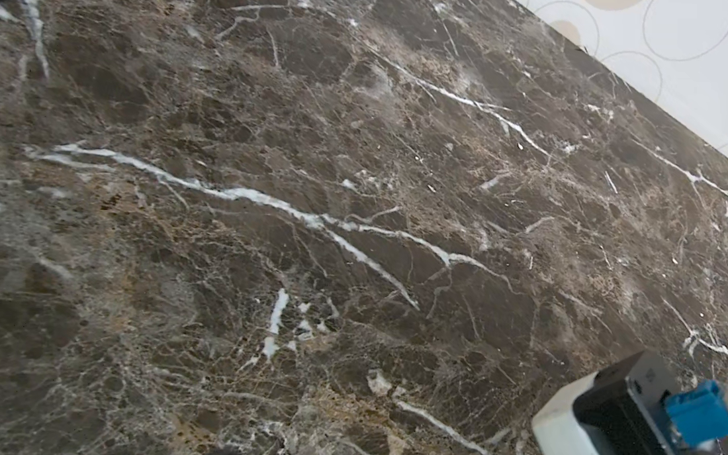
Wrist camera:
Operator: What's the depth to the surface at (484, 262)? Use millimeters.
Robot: I'd say 345 mm.
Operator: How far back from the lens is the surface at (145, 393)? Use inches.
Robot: The depth is 10.0 in.
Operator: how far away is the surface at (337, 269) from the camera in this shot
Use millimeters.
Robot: 309 mm, roughly.
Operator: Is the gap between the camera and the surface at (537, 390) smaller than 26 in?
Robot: Yes.
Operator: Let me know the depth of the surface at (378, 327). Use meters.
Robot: The depth is 0.299 m.
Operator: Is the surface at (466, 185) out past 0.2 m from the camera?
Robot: Yes.
